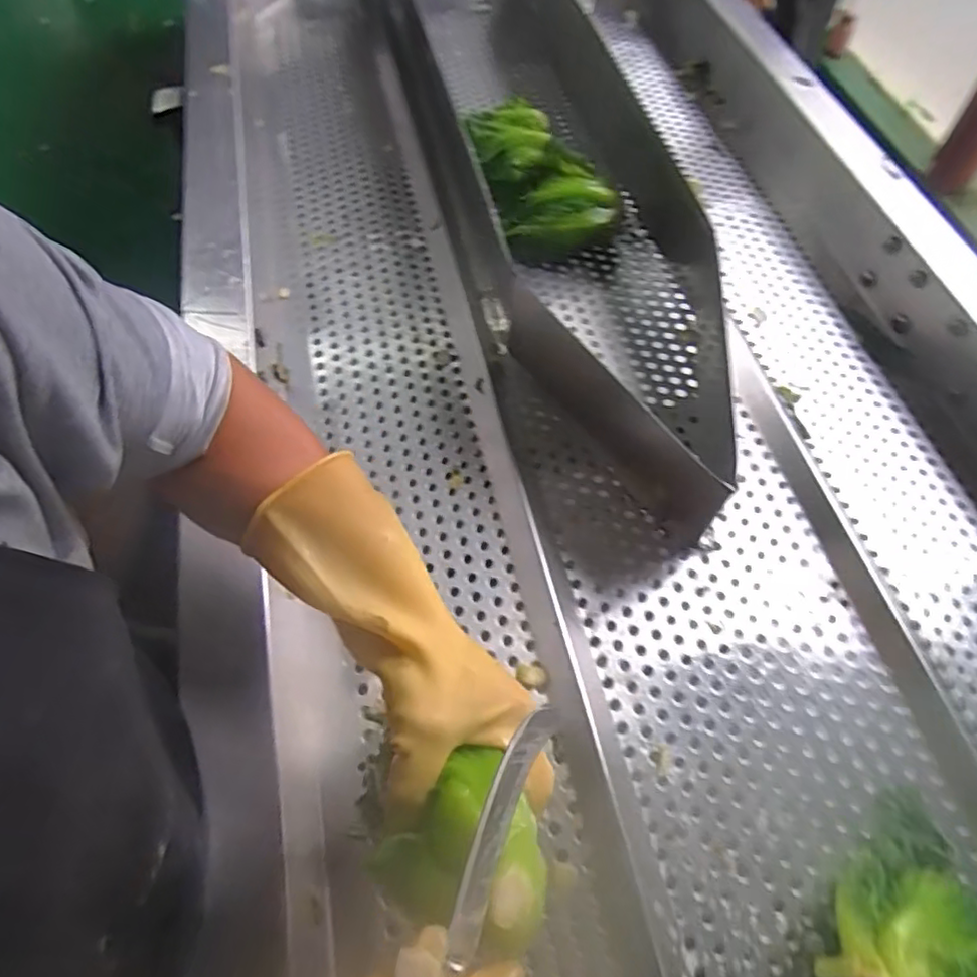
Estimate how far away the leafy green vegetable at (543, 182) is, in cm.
91.0
